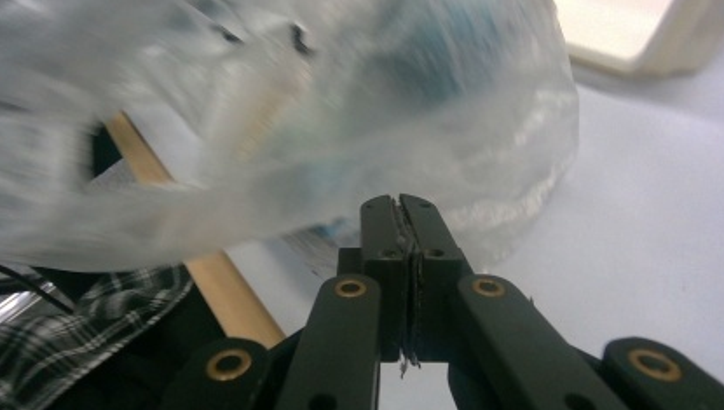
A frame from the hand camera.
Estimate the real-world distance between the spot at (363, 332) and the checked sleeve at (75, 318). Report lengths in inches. 15.2 in.
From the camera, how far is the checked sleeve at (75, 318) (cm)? 33.7 cm.
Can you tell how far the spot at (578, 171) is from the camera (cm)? 26.0 cm.
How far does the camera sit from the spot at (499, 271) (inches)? 9.2 in.
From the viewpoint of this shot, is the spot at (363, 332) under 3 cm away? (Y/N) N.
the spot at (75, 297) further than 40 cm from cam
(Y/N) Y.
